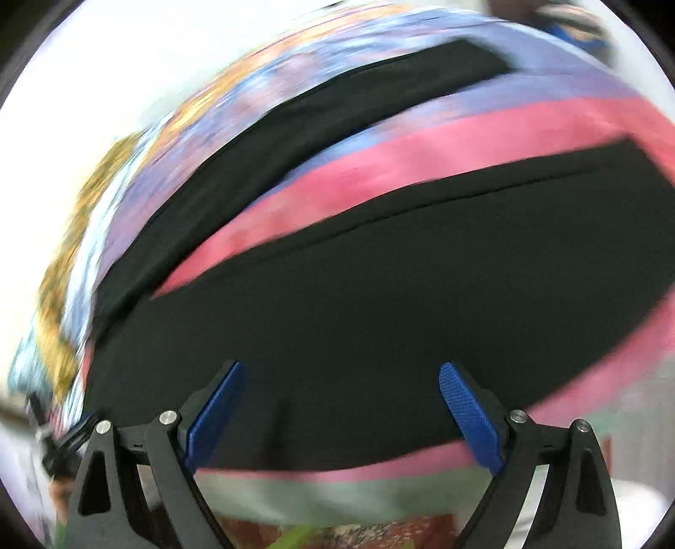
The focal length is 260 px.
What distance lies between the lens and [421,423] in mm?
104

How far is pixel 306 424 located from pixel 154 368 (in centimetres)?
21.0

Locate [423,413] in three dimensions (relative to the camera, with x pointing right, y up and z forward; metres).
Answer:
(0.038, -0.056, 0.106)

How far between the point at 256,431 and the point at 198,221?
0.27 meters

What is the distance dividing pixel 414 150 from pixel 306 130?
14.6 cm

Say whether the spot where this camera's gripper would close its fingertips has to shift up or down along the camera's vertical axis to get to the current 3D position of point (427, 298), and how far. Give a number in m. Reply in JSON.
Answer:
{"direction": "up", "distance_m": 0.032}

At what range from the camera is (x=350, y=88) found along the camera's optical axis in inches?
10.57

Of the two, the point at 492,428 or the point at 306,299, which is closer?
the point at 492,428

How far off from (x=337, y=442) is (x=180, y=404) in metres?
0.16

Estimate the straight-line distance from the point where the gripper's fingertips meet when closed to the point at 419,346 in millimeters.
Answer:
39

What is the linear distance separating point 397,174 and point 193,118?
33.68 inches

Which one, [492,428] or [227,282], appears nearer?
[492,428]

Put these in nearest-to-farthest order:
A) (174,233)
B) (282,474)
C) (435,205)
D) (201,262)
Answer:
1. (282,474)
2. (435,205)
3. (201,262)
4. (174,233)

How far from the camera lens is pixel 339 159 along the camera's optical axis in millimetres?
230

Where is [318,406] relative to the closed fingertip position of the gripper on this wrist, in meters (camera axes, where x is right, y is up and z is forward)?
(-0.013, -0.026, 0.001)

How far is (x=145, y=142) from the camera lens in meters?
0.92

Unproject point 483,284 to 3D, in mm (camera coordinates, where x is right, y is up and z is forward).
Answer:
(76, 4, 124)

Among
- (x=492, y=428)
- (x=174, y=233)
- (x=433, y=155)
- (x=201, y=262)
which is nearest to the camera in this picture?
(x=492, y=428)

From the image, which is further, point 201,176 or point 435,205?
point 201,176

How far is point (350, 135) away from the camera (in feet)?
0.78

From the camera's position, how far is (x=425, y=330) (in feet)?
0.42

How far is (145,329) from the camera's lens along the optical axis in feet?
0.84

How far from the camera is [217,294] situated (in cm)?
21.6

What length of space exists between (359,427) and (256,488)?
8.7cm

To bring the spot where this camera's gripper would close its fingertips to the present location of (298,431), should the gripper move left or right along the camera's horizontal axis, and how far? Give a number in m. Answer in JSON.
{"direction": "left", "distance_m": 0.024}

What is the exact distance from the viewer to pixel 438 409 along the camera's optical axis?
4.12 inches

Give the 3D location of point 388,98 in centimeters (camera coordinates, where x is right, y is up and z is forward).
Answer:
(5.3, 21.2, 22.6)
